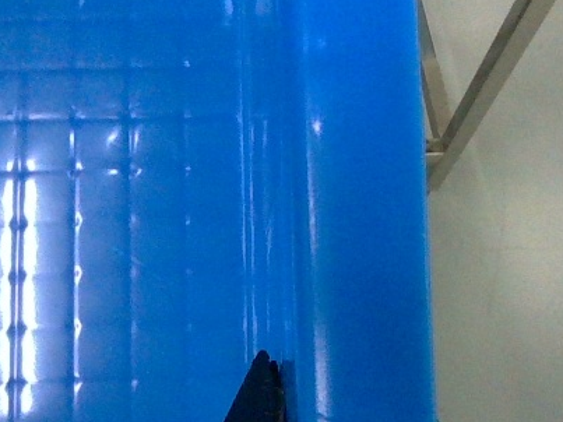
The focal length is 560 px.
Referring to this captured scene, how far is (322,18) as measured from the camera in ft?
0.235

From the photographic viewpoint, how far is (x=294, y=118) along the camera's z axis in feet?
0.233

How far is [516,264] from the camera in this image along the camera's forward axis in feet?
3.545

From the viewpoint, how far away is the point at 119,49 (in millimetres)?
233

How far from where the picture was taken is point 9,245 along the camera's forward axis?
8.56 inches

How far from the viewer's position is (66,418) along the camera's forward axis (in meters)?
0.206

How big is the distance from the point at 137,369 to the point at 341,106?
171 mm

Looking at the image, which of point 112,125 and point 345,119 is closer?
point 345,119

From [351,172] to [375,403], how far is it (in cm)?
2.8

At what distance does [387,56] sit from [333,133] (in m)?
0.012

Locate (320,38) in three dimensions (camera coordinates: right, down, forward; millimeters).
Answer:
(5, -21, 71)

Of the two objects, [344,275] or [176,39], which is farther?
[176,39]

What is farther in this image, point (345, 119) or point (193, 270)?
point (193, 270)

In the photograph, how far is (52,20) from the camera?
0.234 m

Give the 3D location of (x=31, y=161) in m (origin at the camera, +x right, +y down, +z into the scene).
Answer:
(-0.100, -0.020, 0.224)

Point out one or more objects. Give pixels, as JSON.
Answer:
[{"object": "slanted metal frame bar", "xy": [502, 46]}]

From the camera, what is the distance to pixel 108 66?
9.11 inches
